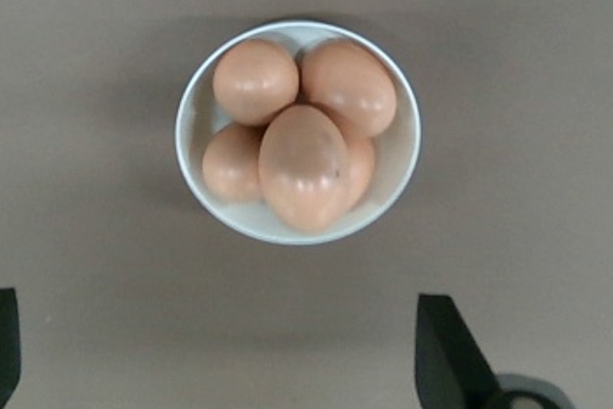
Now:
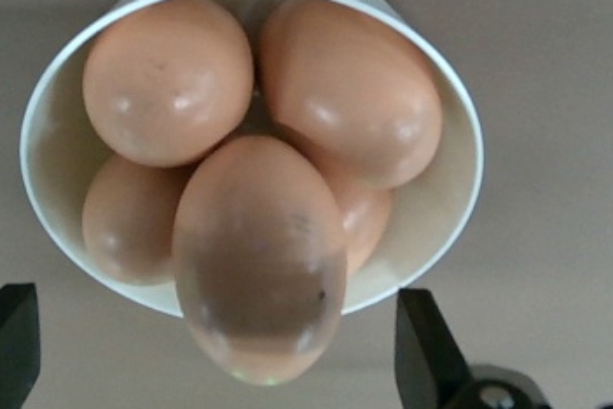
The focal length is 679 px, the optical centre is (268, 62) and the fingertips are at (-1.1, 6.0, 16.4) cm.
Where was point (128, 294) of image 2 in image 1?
[224, 217]
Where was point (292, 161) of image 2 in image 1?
[320, 116]
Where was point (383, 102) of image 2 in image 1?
[366, 90]
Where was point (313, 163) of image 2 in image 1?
[331, 119]
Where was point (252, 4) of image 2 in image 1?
[298, 48]
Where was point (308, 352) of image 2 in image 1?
[330, 191]
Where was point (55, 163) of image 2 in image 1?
[192, 137]
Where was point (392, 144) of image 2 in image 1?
[371, 111]
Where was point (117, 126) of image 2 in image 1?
[232, 99]
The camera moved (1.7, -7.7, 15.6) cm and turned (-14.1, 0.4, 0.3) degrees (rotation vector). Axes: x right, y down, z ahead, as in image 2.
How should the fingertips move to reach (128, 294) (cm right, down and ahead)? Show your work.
In image 1: (224, 217)
Lens distortion: small
Without the rotation = (224, 217) rotated by (14.1, -0.4, -0.3) degrees = (221, 48)
Shift in y = 48 - 294 = -246 px
Pixels from centre = 48 - 62 = -14 px
Depth = (focal length * move down - pixels from centre * move ahead) / shift = (679 * (-7.7) - (-14) * 15.6) / (-246) = (-5228.3 - (-218.4)) / (-246) = -5009.9 / (-246) = 20.4 cm
Right of the camera = (x - centre x) * depth / focal length = (128 - 268) * 20.4 / 679 = -4.2 cm
Down from the camera = (y - centre y) * depth / focal length = (294 - 62) * 20.4 / 679 = 7.0 cm
Offset = (right, down, depth) - fingertips = (-4.2, 7.0, 20.4) - (-1.1, 6.0, 16.4) = (-3.1, 1.0, 4.0) cm
Would the fingertips close on that exact spot? no
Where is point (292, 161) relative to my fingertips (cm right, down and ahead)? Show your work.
In image 1: (320, 116)
Lens distortion: small
Without the rotation = (320, 116) rotated by (14.1, -0.4, -0.3) degrees = (316, -53)
Shift in y = -53 - 161 = -214 px
Pixels from centre = -53 - 62 = -115 px
Depth = (focal length * move down - pixels from centre * move ahead) / shift = (679 * (-7.7) - (-115) * 15.6) / (-214) = (-5228.3 - (-1794)) / (-214) = -3434.3 / (-214) = 16.0 cm
Right of the camera = (x - centre x) * depth / focal length = (292 - 268) * 16.0 / 679 = 0.6 cm
Down from the camera = (y - centre y) * depth / focal length = (161 - 62) * 16.0 / 679 = 2.3 cm
Offset = (right, down, depth) - fingertips = (0.6, 2.3, 16.0) - (-1.1, 6.0, 16.4) = (1.7, -3.7, -0.4) cm
Would the fingertips close on that exact spot? no
